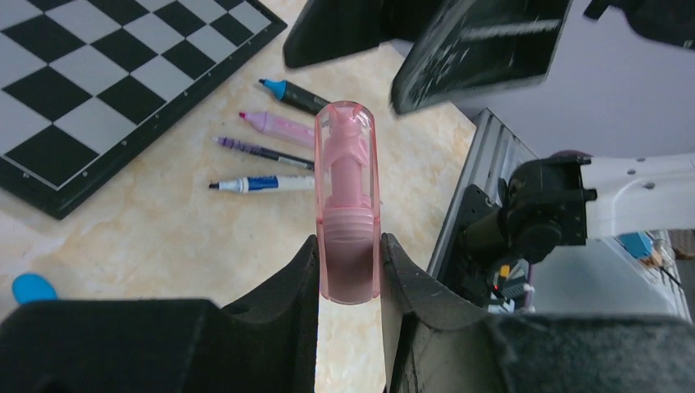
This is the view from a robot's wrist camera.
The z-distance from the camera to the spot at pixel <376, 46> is 0.196 metres.
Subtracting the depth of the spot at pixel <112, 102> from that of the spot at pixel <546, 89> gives 0.321 metres.
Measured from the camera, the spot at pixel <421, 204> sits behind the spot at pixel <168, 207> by 0.161 metres.
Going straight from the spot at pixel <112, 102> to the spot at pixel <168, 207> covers 0.089 metres.
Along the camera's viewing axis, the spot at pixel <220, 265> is 0.277 metres out.
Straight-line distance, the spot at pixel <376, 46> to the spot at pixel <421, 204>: 0.267 metres.
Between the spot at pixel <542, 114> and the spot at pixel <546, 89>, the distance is 0.045 metres.
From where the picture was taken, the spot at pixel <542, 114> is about 0.614 metres away.
